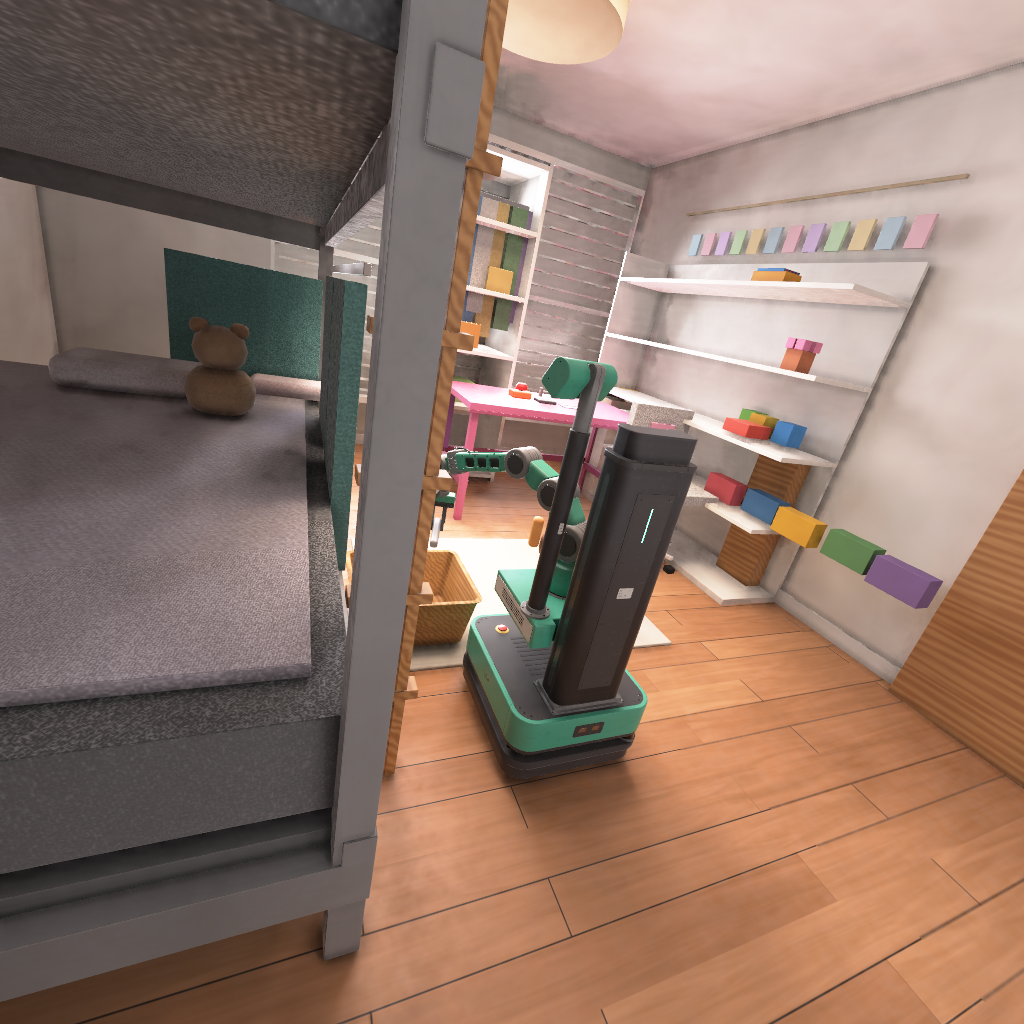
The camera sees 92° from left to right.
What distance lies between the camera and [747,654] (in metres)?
2.345

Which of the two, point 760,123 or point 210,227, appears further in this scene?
point 210,227

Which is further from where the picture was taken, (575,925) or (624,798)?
(624,798)

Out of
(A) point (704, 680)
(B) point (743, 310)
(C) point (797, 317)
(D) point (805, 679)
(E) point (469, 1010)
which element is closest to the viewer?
(E) point (469, 1010)

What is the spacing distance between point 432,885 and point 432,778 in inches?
11.18

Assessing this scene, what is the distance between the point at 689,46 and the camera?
2.361m

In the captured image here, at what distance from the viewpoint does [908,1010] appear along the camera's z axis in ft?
3.652

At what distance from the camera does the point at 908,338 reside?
2342 millimetres

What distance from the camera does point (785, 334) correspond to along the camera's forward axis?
2890mm

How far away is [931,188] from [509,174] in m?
2.416

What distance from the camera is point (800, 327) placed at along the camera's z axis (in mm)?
2805

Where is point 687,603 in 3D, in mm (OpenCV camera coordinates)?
(967, 504, 2700)

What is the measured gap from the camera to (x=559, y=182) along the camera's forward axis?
3.829 meters

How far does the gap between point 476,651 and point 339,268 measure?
1.613 meters

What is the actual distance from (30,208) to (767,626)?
4.798 metres

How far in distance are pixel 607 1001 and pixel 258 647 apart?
1.025 m

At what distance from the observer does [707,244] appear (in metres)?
3.422

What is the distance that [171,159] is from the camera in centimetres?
142.3

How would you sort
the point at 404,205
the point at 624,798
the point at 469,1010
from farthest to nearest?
the point at 624,798 > the point at 469,1010 > the point at 404,205

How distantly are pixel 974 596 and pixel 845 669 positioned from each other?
2.062 feet

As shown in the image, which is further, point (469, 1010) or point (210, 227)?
point (210, 227)

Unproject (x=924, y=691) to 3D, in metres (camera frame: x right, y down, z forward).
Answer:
(1.821, 0.792, 2.165)

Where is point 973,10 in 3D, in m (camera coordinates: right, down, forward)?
(1.688, -1.834, 1.793)
